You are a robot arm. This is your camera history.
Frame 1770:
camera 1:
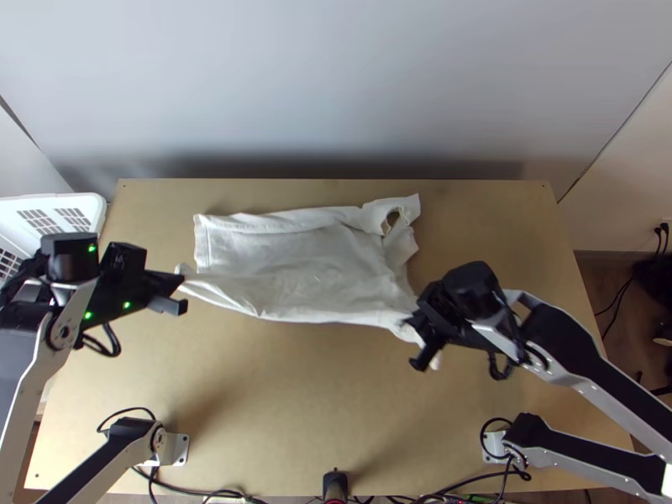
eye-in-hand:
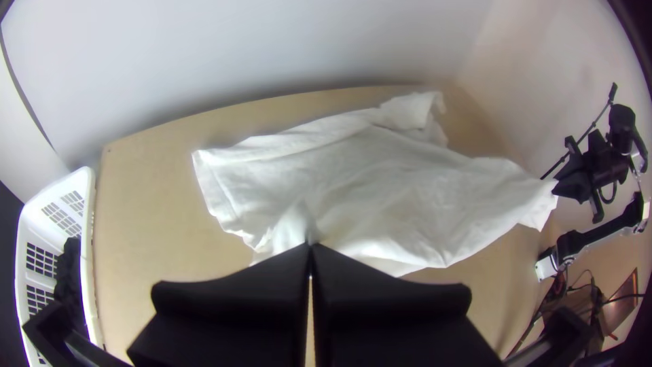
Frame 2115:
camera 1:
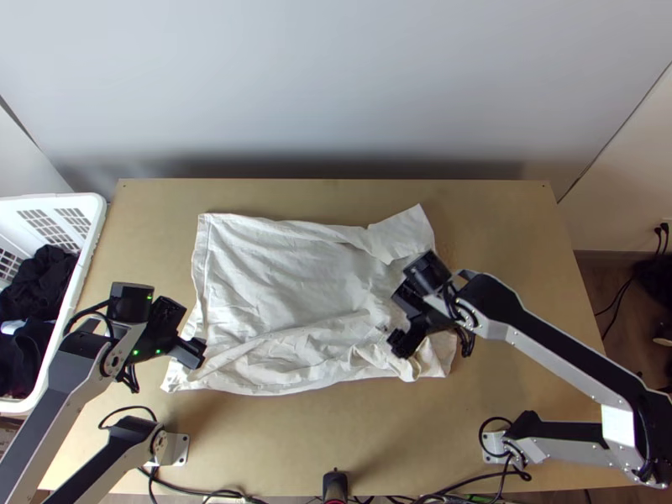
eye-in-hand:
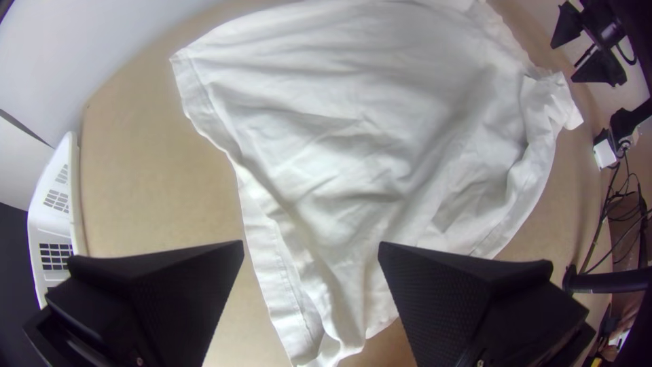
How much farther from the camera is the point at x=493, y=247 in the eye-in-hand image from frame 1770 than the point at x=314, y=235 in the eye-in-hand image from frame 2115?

0.185 meters

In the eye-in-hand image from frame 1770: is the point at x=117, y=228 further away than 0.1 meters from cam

yes

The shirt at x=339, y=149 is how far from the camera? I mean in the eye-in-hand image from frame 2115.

0.217 meters

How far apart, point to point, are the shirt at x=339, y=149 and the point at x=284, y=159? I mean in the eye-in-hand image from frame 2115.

0.052 meters

